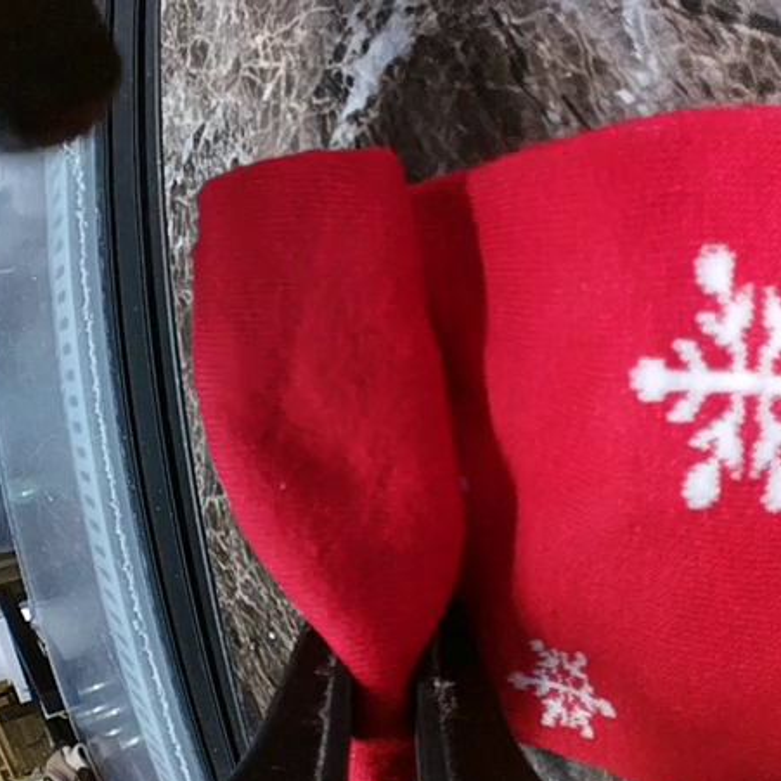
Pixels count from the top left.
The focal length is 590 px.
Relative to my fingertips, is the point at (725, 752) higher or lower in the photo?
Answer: lower
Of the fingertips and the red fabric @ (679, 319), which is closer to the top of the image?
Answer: the red fabric @ (679, 319)
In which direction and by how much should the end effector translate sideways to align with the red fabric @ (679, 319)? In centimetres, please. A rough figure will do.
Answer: right: 3 centimetres
